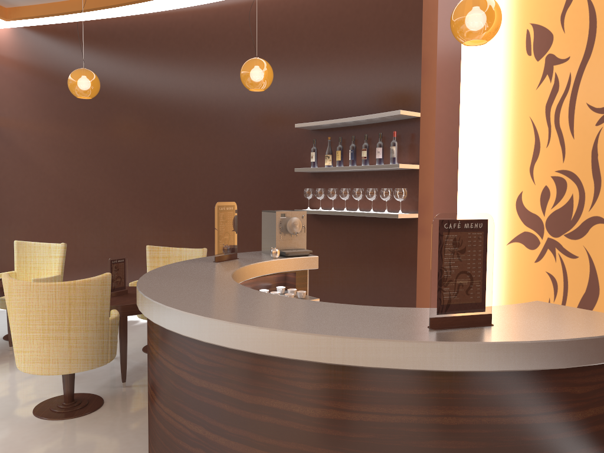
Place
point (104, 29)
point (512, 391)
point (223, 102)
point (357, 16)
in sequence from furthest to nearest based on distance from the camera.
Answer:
1. point (104, 29)
2. point (223, 102)
3. point (357, 16)
4. point (512, 391)

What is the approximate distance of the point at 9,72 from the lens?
7.19 metres

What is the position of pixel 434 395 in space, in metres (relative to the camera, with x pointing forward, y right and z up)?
(1.77, 0.45, -0.57)

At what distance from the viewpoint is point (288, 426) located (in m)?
1.90

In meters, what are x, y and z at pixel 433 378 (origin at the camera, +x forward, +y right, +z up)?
(1.77, 0.44, -0.52)

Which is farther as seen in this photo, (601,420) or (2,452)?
(2,452)

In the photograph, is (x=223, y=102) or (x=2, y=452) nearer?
(x=2, y=452)

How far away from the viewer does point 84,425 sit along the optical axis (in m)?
3.54

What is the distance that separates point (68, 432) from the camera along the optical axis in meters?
3.43

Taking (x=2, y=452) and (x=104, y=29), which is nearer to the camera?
(x=2, y=452)

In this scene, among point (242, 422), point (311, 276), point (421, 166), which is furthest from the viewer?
point (311, 276)

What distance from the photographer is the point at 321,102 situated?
5371mm

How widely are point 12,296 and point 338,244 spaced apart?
9.66 feet

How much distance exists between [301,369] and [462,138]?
3.88 meters

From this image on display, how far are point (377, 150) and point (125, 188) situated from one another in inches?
142

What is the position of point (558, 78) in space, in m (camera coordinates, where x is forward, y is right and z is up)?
(4.17, 2.05, 1.18)

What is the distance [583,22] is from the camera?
3.97m

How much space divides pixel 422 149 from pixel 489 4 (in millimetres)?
1618

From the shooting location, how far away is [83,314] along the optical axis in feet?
11.5

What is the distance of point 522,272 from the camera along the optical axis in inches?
178

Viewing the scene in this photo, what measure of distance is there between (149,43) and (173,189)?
1.85 meters

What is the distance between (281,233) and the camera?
399cm

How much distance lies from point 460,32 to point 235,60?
3.45 metres
